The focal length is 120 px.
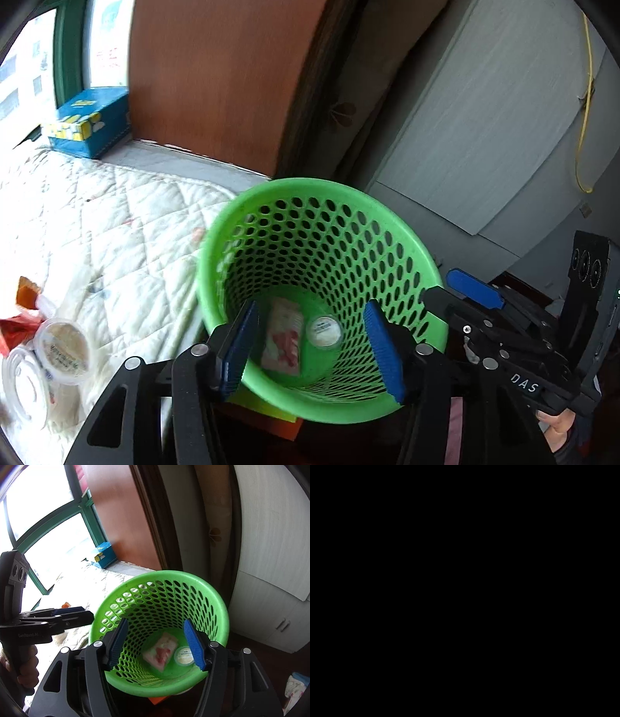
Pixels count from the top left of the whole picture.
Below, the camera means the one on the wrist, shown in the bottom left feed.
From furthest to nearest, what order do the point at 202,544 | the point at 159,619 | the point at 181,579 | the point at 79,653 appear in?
the point at 202,544 > the point at 159,619 > the point at 181,579 > the point at 79,653

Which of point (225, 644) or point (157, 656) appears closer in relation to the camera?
point (225, 644)

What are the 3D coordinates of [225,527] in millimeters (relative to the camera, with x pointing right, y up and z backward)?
(302, 273, -407)

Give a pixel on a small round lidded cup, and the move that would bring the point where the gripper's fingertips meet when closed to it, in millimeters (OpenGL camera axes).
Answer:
[184, 656], offset (88, -172, -200)

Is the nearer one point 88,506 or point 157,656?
point 157,656

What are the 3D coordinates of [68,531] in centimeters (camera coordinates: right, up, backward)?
(-68.2, 45.6, -66.1)

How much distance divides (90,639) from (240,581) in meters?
0.56

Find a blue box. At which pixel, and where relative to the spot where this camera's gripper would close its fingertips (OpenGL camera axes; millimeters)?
[104, 556], offset (-259, 207, -418)

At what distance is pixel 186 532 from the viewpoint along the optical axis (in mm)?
396

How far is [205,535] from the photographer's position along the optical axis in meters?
0.51

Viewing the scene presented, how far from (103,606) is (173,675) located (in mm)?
287

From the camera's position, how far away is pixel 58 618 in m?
0.10

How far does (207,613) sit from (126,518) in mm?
352

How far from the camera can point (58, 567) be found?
695mm

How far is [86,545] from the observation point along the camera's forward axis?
0.82 meters

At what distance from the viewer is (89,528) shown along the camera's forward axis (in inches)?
29.65

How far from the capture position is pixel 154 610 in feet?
1.23

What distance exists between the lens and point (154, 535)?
0.30 metres

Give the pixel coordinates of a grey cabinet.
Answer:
(271, 581)

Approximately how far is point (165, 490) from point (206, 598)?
31.2 centimetres

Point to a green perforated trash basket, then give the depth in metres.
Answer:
(174,574), 0.283 metres
